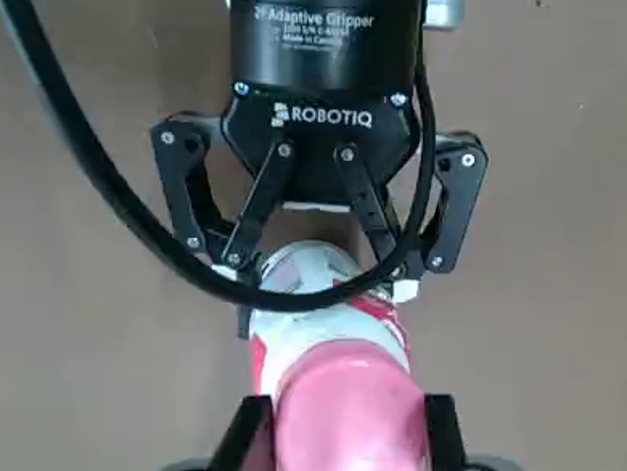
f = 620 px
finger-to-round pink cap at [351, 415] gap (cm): 0.4
